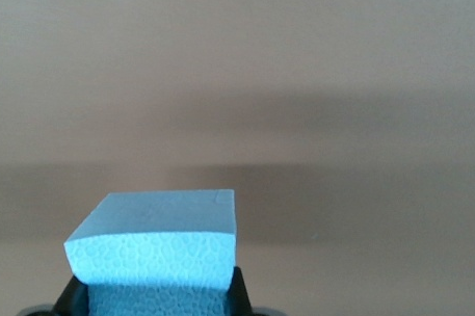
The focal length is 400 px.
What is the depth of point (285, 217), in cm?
32.3
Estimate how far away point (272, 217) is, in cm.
32.3
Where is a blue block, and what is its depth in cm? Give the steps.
Position in the image: (152, 254)
Endpoints: (89, 289), (227, 289)
Size in pixels = 227 - 89 = 138 px
True size ~ 4.8 cm
Depth = focal length * true size / size in pixels = 400 * 4.8 / 138 = 13.9 cm
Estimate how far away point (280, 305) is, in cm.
34.4
